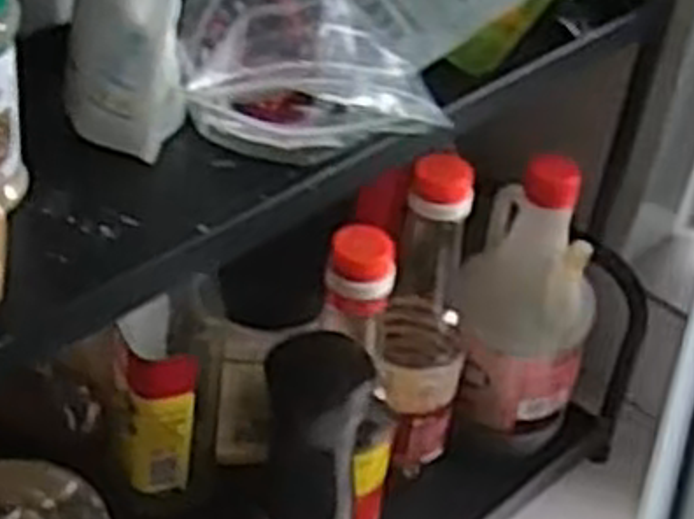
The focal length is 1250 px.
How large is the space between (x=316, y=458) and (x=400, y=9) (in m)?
0.23

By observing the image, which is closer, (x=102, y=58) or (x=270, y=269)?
(x=102, y=58)

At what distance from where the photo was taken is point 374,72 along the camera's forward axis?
0.60 m

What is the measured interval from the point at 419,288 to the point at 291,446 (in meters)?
0.15

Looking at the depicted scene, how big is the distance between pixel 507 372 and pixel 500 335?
0.02 meters

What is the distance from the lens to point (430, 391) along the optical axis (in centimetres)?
79.0

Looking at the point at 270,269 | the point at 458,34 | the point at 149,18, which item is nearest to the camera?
the point at 149,18

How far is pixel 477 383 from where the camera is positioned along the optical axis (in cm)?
82.7

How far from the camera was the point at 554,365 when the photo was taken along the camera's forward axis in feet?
2.61

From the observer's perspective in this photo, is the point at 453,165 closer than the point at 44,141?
No

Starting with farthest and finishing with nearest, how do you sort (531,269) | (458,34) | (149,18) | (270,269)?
(531,269), (270,269), (458,34), (149,18)

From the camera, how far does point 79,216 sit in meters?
0.55

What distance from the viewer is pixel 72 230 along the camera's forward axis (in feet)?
1.76

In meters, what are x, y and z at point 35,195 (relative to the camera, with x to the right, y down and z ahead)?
(-0.140, -0.029, 0.550)

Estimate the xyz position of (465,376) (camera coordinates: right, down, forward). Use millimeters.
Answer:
(75, 75, 825)

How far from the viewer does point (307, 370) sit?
632 millimetres

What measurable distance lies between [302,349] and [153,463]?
7.18 inches

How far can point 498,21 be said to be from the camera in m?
0.64

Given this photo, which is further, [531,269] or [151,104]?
[531,269]

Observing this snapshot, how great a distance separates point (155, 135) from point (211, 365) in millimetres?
220

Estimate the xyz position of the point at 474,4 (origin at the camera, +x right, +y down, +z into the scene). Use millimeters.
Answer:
(62, -126, 624)

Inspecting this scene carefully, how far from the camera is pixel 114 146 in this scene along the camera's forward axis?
57.8 centimetres

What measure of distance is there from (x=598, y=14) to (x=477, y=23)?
101mm
